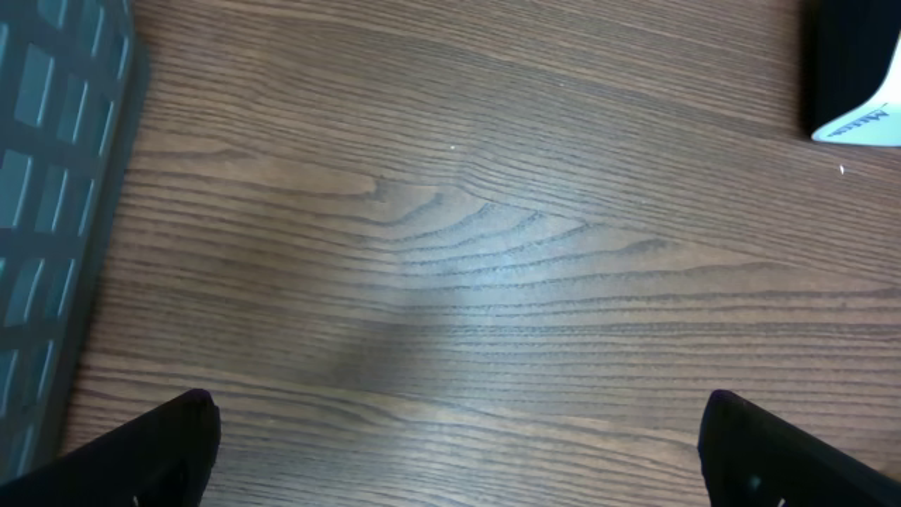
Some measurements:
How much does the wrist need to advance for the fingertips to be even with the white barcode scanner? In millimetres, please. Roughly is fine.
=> 210 millimeters more.
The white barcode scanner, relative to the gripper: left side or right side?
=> Easy: right.
